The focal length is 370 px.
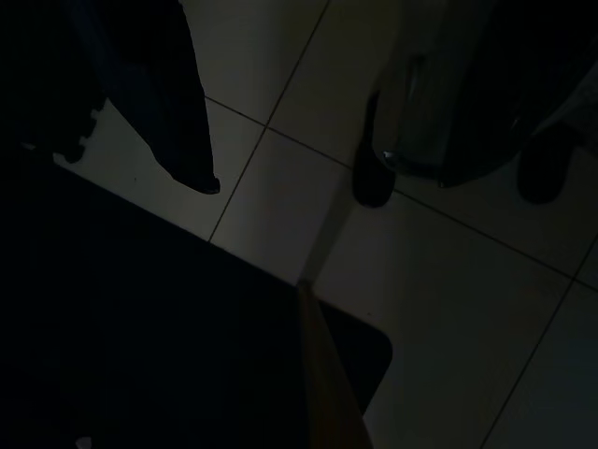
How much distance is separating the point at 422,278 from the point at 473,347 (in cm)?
14.9

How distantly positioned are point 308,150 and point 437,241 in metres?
0.271

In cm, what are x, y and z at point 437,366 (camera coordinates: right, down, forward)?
(24.1, 23.6, 64.0)

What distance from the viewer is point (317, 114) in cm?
64.1

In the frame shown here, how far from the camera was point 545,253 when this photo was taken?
612 mm

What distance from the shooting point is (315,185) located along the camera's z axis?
0.646 m

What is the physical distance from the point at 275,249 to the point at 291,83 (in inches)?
11.43

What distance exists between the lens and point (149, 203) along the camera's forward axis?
2.269ft

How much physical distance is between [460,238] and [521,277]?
0.122 meters

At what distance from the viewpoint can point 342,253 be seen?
2.113 feet

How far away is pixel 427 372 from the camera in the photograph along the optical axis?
642mm

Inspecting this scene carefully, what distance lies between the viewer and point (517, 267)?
617 millimetres

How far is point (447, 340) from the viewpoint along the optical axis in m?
0.636

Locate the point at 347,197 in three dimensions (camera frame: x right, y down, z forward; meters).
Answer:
(0.082, -0.056, 0.640)

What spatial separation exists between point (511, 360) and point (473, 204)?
0.907 feet

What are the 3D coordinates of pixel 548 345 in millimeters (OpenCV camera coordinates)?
(422, 195, 620)

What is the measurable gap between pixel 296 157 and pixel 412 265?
0.273 meters

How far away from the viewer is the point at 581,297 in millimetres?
609
